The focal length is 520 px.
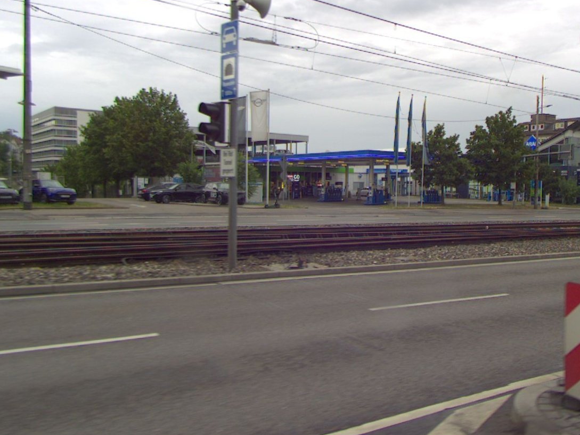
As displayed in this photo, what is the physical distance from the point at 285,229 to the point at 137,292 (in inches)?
366

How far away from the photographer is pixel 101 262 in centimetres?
1088

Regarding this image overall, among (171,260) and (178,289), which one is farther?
(171,260)

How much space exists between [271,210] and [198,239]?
1961 centimetres

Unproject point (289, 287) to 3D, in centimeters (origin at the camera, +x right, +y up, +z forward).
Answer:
(1, -116, 915)

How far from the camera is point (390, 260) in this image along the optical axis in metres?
12.4

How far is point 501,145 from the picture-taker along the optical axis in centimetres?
5442

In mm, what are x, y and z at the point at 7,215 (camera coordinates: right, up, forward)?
(-12629, 129, 25116)

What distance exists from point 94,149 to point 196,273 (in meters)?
57.8

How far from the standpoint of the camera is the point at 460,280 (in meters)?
10.1

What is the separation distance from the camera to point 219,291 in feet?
28.8

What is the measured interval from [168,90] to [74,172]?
2960cm

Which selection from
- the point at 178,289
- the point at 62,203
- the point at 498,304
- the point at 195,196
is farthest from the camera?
the point at 195,196

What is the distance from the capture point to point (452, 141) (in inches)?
1940

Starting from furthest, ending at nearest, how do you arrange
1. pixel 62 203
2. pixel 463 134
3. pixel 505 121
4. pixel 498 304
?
pixel 463 134, pixel 505 121, pixel 62 203, pixel 498 304

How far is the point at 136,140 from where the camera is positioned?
59482 millimetres

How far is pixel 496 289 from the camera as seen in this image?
9.10m

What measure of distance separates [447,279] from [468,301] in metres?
2.34

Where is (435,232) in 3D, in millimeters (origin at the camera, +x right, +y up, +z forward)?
(5059, -504, 17773)

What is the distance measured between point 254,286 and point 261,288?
33 centimetres

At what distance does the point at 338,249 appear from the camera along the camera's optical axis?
44.9 ft

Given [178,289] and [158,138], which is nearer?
[178,289]

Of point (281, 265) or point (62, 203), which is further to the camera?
point (62, 203)
